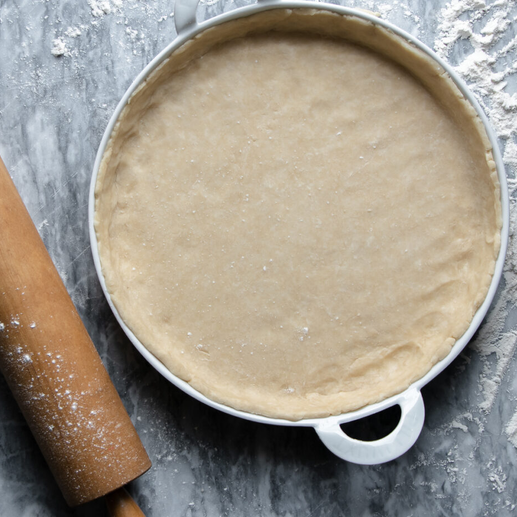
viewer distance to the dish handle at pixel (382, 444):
20.3 inches
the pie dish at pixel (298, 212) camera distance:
21.4 inches
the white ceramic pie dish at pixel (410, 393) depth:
20.8 inches
